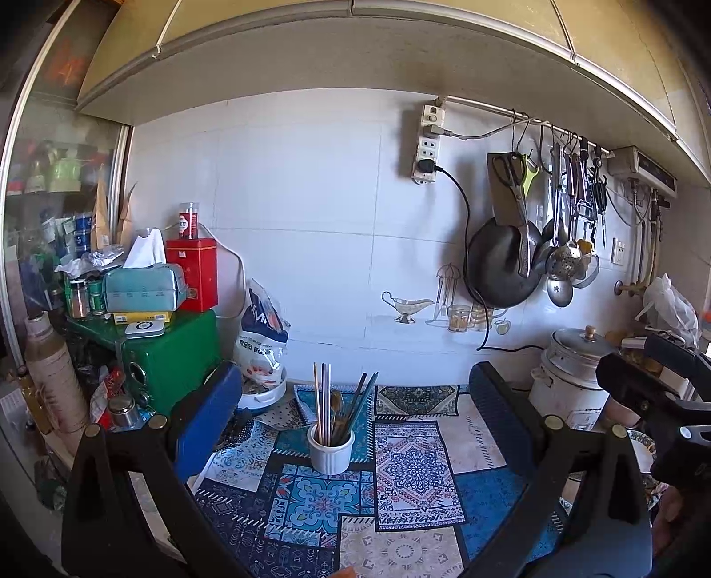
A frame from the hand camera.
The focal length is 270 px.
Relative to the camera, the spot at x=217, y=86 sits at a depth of 50 cm.
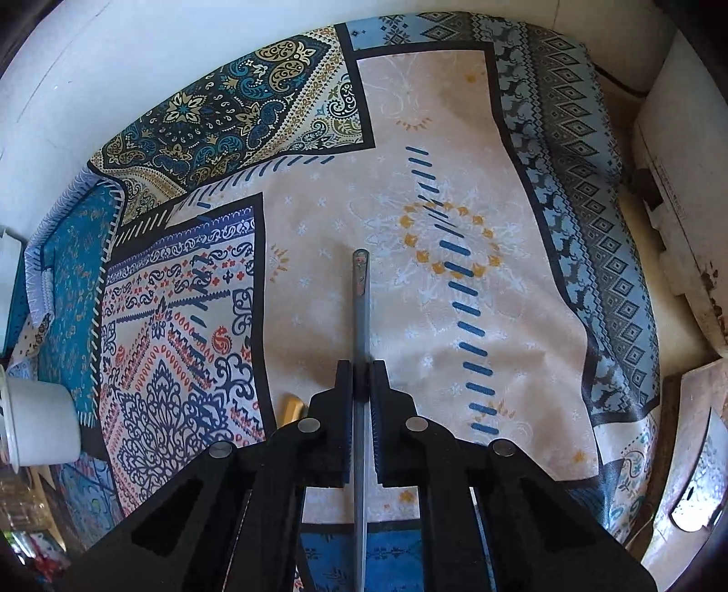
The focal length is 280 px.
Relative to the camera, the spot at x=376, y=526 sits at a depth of 11 cm.
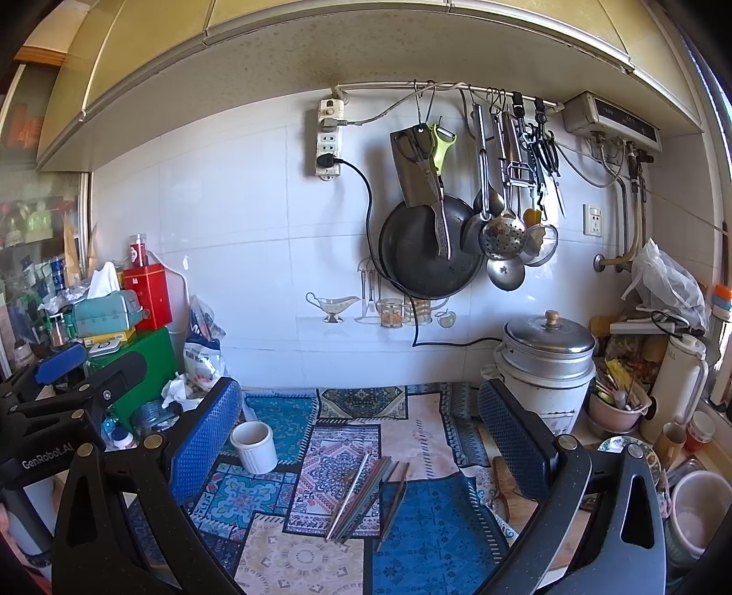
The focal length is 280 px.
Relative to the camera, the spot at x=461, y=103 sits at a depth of 53 cm.
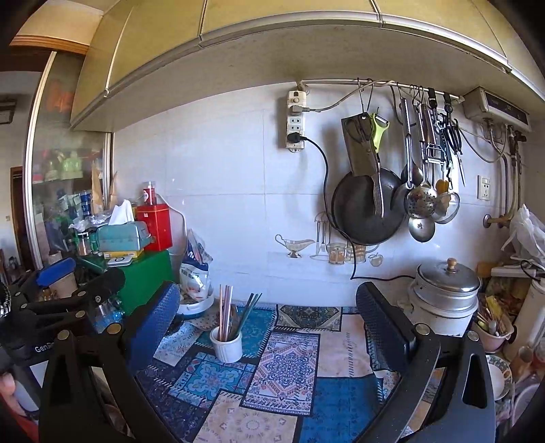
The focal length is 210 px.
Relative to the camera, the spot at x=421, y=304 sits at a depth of 42 cm.
